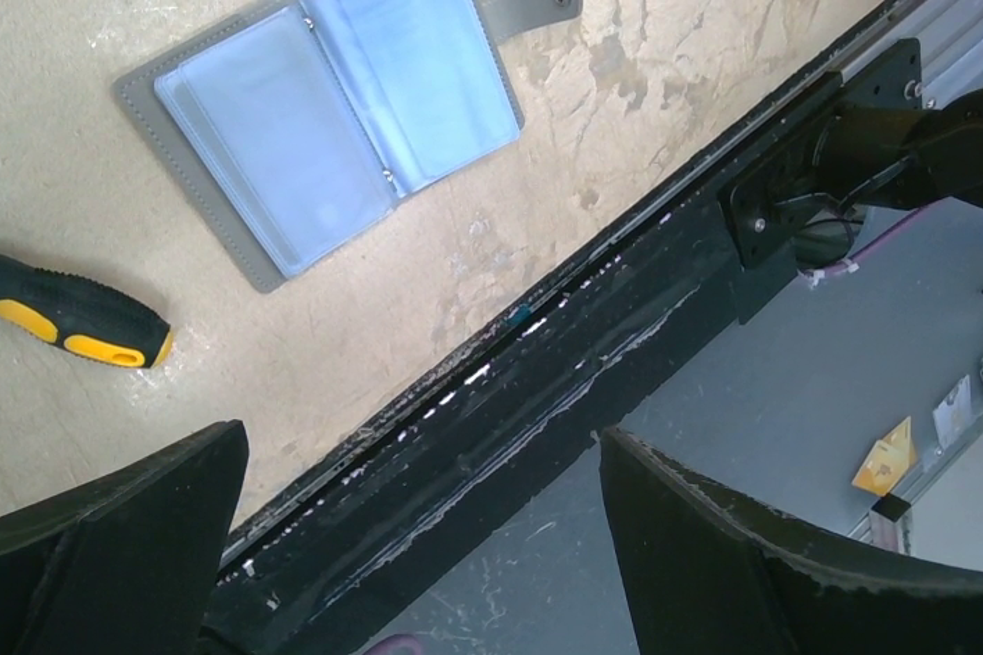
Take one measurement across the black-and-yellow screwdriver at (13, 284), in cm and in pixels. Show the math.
Real span ≈ 2.2 cm
Edge pixels: (1, 317), (21, 263)
Span in the image = √((21 − 1)² + (317 − 263)²) = 58 px
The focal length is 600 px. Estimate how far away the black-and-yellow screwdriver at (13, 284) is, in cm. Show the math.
Depth = focal length × real span / span in the image = 600 × 2.2 / 58 = 22.8 cm
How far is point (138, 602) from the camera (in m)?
0.095
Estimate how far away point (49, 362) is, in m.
0.252
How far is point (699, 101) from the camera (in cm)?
36.8
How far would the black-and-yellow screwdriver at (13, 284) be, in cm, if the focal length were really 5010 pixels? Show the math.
Depth = focal length × real span / span in the image = 5010 × 2.2 / 58 = 190.0 cm
